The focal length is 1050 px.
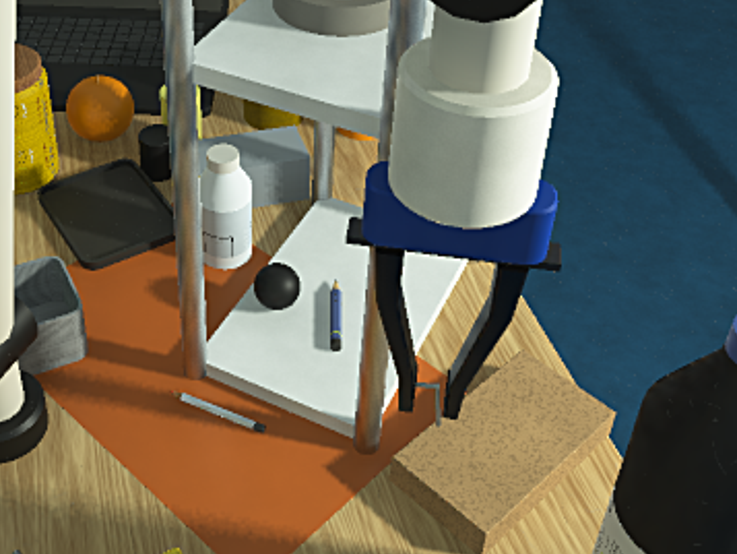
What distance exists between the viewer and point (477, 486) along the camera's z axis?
836 millimetres

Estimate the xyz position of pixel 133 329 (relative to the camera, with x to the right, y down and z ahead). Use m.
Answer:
(-0.216, 0.049, 0.962)

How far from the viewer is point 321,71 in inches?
28.00

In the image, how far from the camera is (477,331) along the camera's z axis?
591mm

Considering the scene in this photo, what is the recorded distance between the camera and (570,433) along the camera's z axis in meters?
0.881

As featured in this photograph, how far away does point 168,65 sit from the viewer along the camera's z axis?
70.5 cm

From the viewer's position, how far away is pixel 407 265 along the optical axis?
1.027 meters

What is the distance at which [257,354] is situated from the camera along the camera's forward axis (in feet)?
3.053

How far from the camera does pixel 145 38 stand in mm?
1310

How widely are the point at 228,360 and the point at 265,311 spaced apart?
68 mm

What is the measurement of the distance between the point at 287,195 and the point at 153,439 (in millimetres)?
328

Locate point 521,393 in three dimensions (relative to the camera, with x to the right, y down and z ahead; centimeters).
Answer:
(12.3, 9.4, 90.6)
